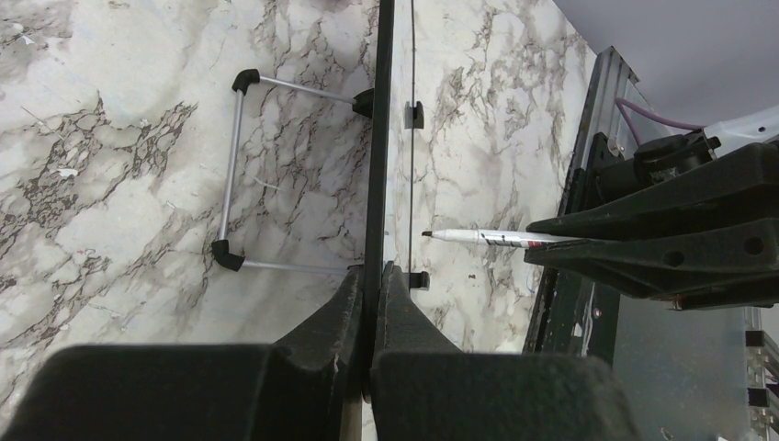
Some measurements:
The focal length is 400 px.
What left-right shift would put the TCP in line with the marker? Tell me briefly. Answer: Estimate: 3.4 in right.
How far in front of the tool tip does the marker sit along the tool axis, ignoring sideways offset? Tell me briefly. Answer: Close to 2.8 in.
